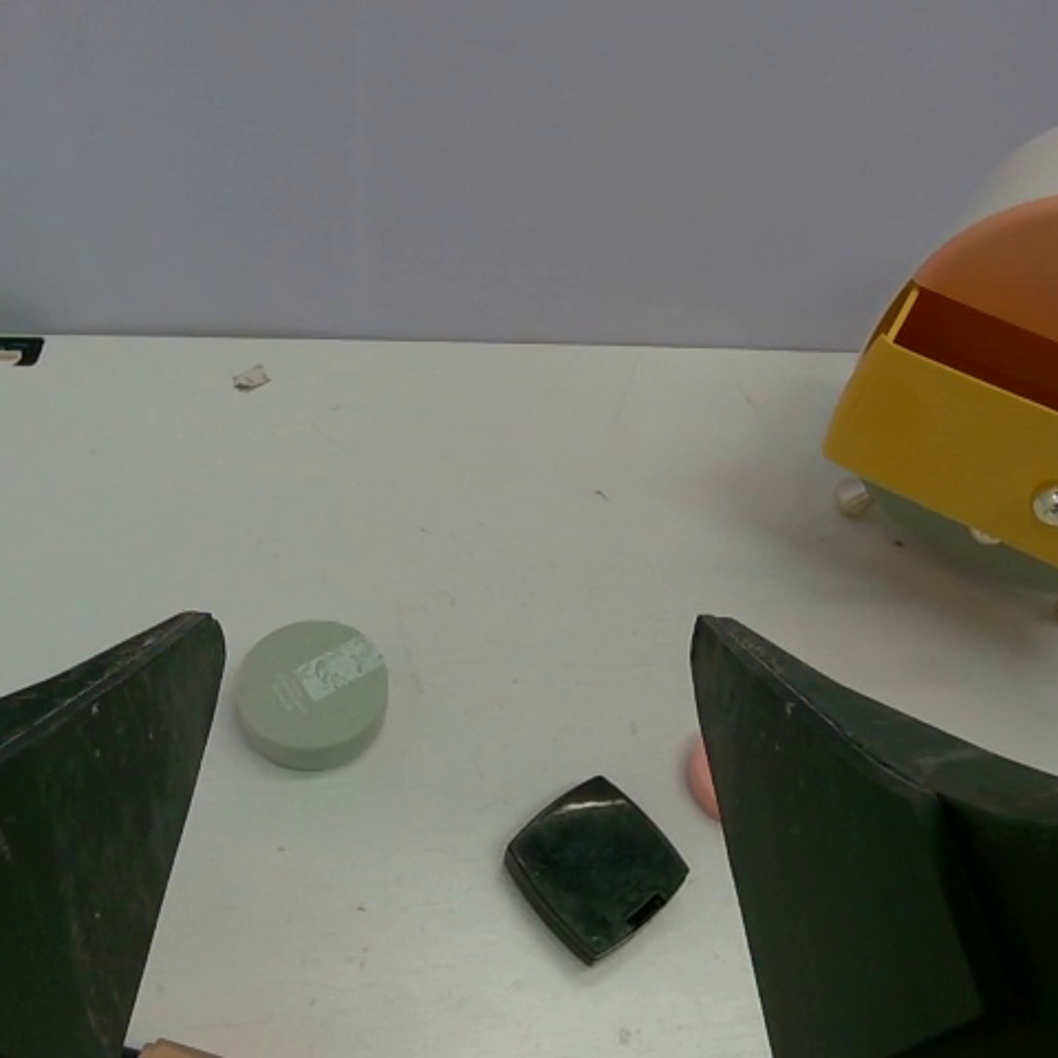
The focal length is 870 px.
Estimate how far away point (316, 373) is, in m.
0.642
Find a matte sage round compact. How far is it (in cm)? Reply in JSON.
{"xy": [314, 691], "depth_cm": 43.3}
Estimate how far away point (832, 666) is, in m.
0.511
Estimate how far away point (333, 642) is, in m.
0.452
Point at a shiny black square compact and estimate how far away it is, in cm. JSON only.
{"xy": [598, 867], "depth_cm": 39.6}
